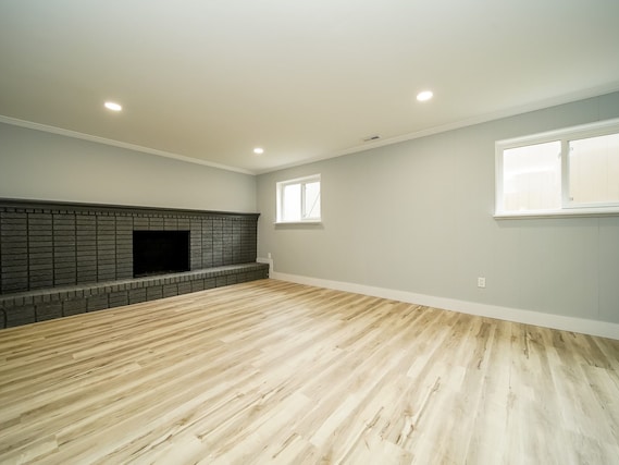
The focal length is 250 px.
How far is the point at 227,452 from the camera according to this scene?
1134 millimetres

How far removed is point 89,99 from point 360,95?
2646 millimetres

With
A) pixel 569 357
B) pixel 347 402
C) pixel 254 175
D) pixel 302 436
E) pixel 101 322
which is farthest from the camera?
pixel 254 175

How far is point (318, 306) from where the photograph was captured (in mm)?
3314

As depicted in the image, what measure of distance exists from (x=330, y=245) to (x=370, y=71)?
2.76 m

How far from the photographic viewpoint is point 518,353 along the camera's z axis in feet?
6.72

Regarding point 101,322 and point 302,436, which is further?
point 101,322

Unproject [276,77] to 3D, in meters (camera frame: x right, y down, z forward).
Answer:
(-0.27, -1.31, 2.15)

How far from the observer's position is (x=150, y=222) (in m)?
3.96

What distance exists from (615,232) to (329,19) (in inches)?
120

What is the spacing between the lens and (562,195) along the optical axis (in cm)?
252

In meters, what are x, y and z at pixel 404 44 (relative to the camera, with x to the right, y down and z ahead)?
(0.66, -1.30, 1.75)

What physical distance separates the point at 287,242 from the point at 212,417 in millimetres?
3733

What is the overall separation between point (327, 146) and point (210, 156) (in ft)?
6.74

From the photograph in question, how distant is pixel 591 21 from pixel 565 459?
242cm

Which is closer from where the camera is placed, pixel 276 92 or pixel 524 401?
pixel 524 401

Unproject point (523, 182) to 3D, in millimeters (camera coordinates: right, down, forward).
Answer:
(2359, -551, 2763)

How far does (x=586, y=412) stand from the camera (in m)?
1.39

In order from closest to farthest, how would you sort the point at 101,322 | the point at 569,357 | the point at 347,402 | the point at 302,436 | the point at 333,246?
1. the point at 302,436
2. the point at 347,402
3. the point at 569,357
4. the point at 101,322
5. the point at 333,246

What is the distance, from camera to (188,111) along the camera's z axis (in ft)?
9.05

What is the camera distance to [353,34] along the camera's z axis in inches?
65.4

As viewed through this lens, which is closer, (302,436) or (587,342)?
(302,436)

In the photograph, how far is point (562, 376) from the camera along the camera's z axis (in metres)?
1.73
